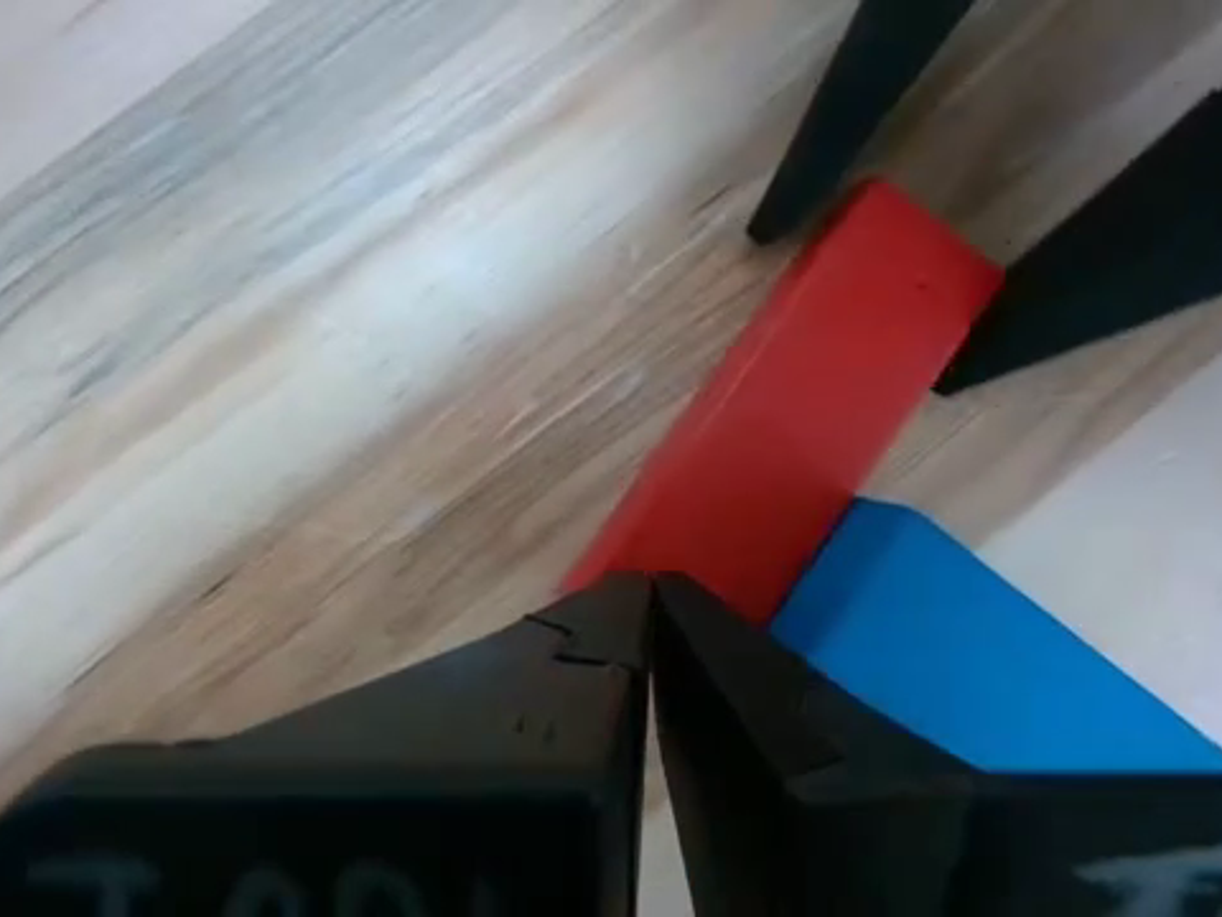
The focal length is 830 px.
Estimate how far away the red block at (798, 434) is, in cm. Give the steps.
True size ~ 2.6 cm
Endpoints: (712, 375), (863, 479)
Apparent size = sqrt((863 - 712)**2 + (479 - 375)**2) = 183 px
Depth = focal length * true size / apparent size = 830 * 2.6 / 183 = 11.8 cm
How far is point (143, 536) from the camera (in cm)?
12.0
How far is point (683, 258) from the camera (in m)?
0.126
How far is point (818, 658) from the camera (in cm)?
10.0
